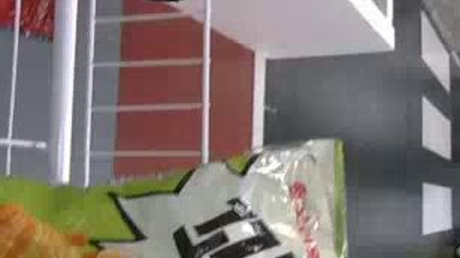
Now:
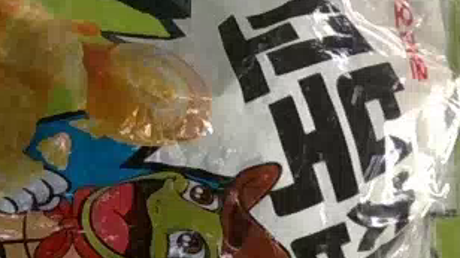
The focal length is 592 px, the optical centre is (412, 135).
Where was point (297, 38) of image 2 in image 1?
[229, 241]
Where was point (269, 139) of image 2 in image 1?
out of view
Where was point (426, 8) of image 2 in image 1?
[318, 208]
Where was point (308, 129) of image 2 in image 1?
out of view
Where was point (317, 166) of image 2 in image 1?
out of view
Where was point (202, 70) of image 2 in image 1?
out of view
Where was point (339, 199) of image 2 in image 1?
out of view
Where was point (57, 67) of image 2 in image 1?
out of view
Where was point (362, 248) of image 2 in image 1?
out of view
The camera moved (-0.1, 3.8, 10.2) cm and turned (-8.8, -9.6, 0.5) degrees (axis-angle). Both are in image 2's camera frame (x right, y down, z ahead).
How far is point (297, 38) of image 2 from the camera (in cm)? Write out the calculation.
In image 1: (229, 241)
Lens distortion: small
Without the rotation = (229, 241) rotated by (8.8, 9.6, -0.5) degrees = (336, 148)
Parallax in y = 148 - 38 = 110 px
Pixels from centre = 148 - 135 = 13 px
Depth = (focal length · move down - pixels from centre · move ahead) / parallax = (592 · 3.8 - 13 · 10.2) / 110 = (2249.6 - 132.6) / 110 = 2117 / 110 = 19.2 cm
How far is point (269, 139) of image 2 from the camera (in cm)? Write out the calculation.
In image 1: out of view, so can't triangulate
Estimated depth ≈ 17.5 cm
